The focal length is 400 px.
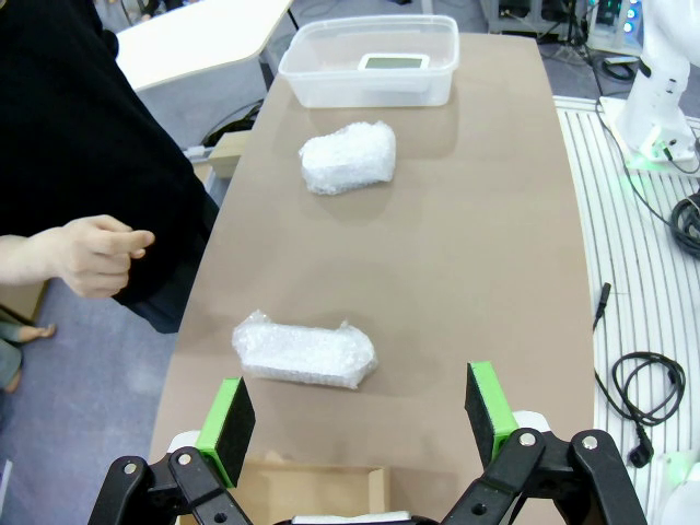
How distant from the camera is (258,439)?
18.86 inches

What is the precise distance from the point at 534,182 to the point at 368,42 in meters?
0.465

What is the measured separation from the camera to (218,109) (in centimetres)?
228.0

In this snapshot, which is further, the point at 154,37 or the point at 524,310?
the point at 154,37

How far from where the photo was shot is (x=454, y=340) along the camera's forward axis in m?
0.495

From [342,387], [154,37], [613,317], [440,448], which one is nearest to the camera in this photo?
[440,448]

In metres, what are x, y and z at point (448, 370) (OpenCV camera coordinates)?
(0.119, 0.127, 0.479)

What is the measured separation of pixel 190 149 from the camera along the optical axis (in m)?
1.966

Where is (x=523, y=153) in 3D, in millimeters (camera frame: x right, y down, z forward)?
(286, -195, 611)

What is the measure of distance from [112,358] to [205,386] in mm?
1525

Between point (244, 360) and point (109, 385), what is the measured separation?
5.290 ft

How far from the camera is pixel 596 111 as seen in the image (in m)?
0.801

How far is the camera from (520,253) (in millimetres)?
533

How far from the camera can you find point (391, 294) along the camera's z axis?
540 millimetres

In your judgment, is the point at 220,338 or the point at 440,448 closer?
the point at 440,448

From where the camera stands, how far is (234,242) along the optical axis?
2.070 ft

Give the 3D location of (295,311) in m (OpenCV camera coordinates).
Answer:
(-0.082, 0.059, 0.554)

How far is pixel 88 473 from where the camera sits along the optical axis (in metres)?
1.407

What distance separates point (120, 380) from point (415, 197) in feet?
5.523

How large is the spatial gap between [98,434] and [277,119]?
5.501 feet

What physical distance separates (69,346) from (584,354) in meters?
2.281

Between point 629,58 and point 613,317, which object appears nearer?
point 613,317

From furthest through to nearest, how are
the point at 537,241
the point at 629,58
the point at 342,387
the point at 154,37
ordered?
the point at 629,58, the point at 154,37, the point at 537,241, the point at 342,387
